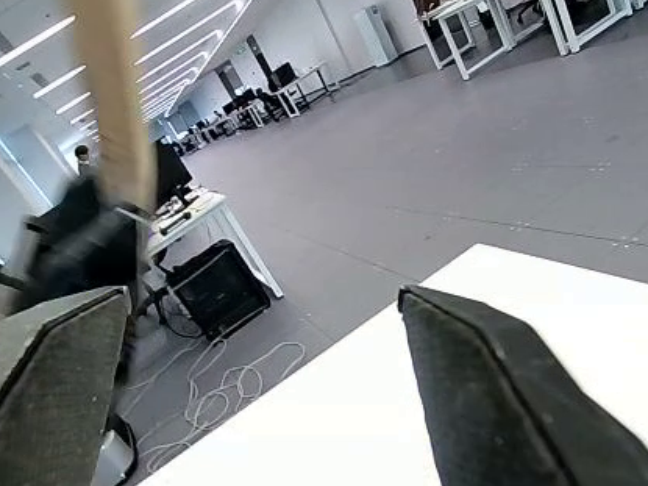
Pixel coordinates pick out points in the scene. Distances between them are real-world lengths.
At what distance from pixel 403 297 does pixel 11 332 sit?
74mm

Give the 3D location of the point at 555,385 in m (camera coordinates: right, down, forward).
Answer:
(0.030, 0.019, 0.065)

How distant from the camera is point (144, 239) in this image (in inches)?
7.68

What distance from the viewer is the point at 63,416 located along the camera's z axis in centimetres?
6.9

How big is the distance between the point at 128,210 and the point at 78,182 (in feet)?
0.103

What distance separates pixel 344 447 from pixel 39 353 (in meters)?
0.558

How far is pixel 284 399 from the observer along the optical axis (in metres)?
0.709

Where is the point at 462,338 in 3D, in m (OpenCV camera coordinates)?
(0.022, 0.015, 0.077)

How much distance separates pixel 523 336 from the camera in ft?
0.238

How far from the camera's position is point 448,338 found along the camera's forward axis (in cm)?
8.1

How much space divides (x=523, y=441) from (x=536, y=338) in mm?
17

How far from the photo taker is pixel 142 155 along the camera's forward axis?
17.9 centimetres

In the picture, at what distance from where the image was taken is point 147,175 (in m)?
0.184

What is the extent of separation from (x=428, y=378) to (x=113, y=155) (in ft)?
0.481

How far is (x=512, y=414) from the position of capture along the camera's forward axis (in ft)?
0.207

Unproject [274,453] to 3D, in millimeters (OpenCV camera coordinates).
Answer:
(-67, 283, 616)

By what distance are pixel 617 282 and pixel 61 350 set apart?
647 mm

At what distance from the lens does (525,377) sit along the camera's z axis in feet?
0.215
